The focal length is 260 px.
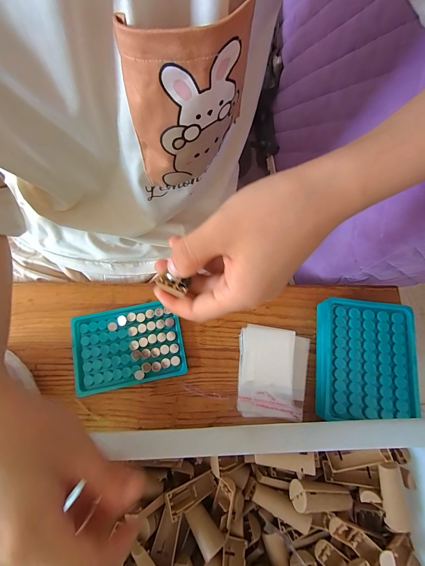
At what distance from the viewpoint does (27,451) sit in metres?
0.132

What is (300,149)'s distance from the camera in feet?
1.256

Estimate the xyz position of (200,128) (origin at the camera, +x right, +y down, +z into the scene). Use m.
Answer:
(-0.008, -0.109, 0.185)

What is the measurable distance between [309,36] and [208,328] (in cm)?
40.6

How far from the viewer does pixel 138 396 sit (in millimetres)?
316

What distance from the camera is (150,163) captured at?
0.712 feet

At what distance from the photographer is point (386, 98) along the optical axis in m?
0.241

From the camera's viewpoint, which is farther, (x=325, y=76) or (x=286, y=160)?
(x=286, y=160)

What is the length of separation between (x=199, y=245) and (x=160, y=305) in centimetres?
20.8

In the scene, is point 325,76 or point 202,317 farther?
point 325,76

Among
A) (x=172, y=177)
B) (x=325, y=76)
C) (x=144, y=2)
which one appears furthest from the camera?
(x=325, y=76)

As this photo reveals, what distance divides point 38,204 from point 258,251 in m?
0.288

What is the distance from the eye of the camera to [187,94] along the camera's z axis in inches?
6.28

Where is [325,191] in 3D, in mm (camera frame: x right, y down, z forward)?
(55, -44, 128)

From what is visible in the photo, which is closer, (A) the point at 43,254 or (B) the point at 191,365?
(B) the point at 191,365

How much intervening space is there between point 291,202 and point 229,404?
25.9 cm

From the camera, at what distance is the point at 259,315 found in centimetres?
34.1

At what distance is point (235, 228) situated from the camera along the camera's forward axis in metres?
0.135

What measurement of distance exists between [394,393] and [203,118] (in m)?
0.315

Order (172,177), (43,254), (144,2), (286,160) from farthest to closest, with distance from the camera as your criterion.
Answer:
1. (286,160)
2. (43,254)
3. (172,177)
4. (144,2)

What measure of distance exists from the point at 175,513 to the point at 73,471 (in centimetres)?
12.8

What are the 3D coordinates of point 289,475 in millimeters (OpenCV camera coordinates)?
(70, 174, 239)

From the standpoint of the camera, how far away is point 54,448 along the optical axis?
0.456ft
